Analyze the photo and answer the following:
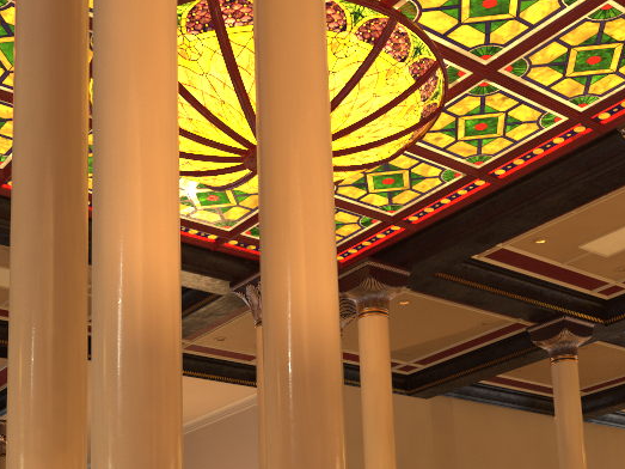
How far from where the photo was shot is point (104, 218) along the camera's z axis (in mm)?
4227

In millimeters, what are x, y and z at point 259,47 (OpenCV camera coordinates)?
(-255, -841, 5192)

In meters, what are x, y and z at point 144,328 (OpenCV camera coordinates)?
(-0.64, 0.36, 4.02)

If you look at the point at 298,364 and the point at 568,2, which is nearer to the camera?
the point at 298,364

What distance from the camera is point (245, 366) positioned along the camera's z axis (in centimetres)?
1597

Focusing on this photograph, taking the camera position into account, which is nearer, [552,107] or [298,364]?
[298,364]

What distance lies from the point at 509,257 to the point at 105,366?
30.4 feet

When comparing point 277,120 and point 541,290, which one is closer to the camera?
point 277,120

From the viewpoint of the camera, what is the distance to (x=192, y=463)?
1915 centimetres

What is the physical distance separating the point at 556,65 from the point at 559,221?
3.16m

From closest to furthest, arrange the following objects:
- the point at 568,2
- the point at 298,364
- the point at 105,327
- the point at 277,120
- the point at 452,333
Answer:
the point at 105,327 < the point at 298,364 < the point at 277,120 < the point at 568,2 < the point at 452,333

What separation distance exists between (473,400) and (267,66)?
43.5 feet

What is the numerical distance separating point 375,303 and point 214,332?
11.5 feet

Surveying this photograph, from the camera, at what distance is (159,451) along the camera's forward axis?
3844 mm

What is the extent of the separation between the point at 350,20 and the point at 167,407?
470 cm

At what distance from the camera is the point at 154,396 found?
12.9ft

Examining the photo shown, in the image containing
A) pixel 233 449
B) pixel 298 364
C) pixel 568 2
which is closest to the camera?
pixel 298 364

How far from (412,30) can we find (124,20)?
409cm

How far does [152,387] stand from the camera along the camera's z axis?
3.93 m

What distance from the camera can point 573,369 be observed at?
13630 millimetres

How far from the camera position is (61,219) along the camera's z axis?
494 centimetres

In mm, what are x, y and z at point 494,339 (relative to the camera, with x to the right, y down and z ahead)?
(2717, 1530, 15462)

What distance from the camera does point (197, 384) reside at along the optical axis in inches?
681
